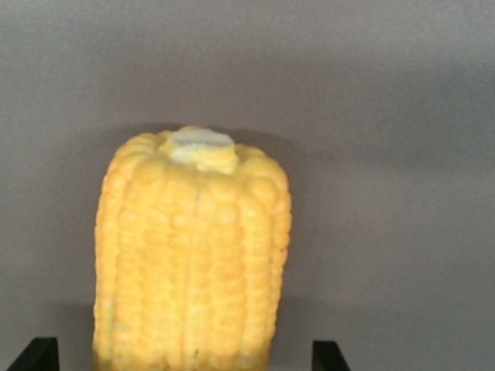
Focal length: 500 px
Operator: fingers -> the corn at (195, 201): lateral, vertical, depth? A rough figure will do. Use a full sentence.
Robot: The TCP reaches the corn at (195, 201) after a tool-frame translation of 0.00 m to the right, 0.06 m up and 0.04 m back.
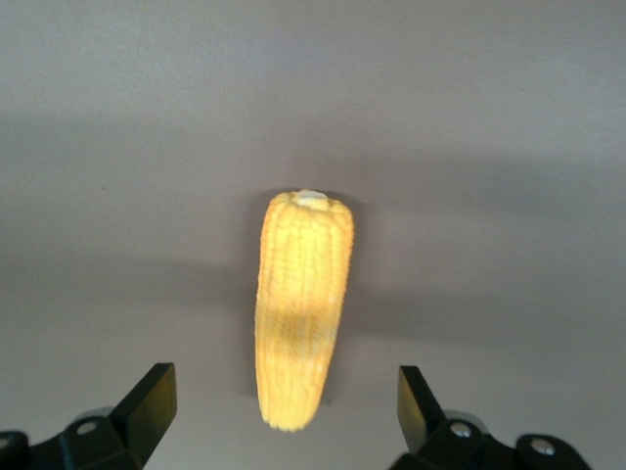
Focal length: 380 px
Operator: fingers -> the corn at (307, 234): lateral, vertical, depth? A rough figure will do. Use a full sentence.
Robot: The TCP reaches the corn at (307, 234) after a tool-frame translation of 0.01 m to the right, 0.06 m up and 0.04 m forward.
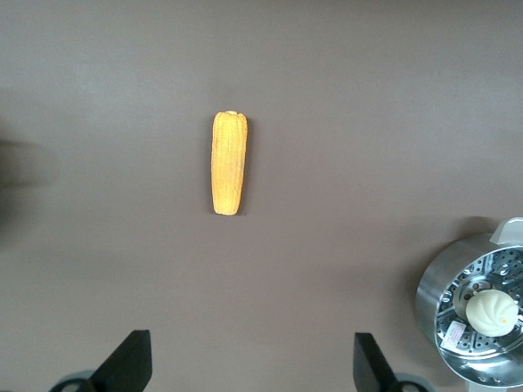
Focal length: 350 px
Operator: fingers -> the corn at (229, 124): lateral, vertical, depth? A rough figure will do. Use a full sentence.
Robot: The TCP reaches the corn at (229, 124) after a tool-frame translation of 0.06 m to the left, 0.15 m up and 0.36 m forward.
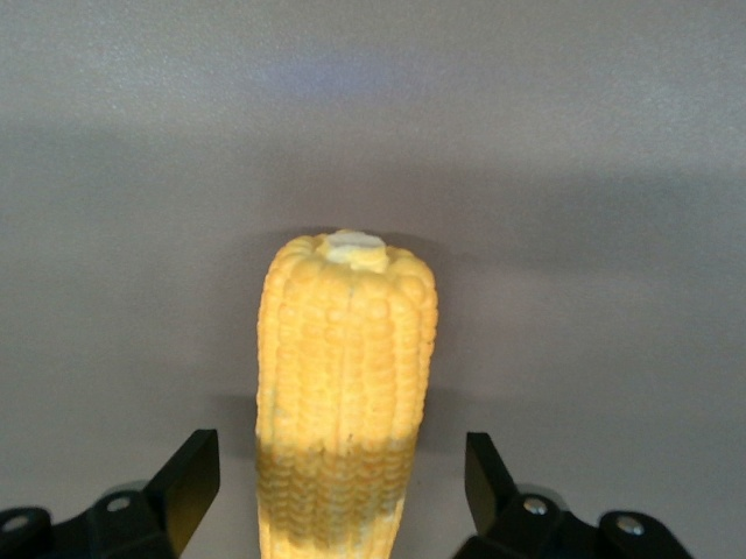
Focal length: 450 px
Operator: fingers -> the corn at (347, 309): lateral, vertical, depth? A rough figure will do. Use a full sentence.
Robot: The TCP reaches the corn at (347, 309) after a tool-frame translation of 0.00 m to the right, 0.06 m up and 0.05 m back.
